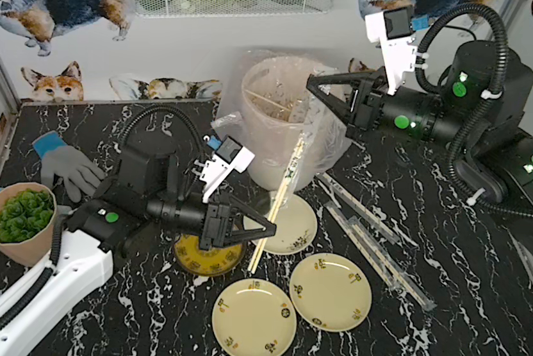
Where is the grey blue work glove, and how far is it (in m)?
(56, 159), 1.137 m
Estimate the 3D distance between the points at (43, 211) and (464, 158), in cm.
71.9
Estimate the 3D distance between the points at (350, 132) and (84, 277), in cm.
33.4
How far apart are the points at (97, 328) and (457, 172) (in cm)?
68.5
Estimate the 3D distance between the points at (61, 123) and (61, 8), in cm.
28.8
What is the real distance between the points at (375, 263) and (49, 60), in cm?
88.8
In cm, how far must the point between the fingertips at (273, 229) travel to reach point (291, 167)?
8.9
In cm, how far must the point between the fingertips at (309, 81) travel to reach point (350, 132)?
9.4
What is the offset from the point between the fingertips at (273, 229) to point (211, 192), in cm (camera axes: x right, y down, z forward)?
-8.4, -5.4, -3.0
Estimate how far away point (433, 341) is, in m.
0.85
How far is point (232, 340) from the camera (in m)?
0.85
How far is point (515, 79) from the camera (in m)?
0.43
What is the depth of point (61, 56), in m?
1.17
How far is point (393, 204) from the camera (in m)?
1.05
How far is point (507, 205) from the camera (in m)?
0.46
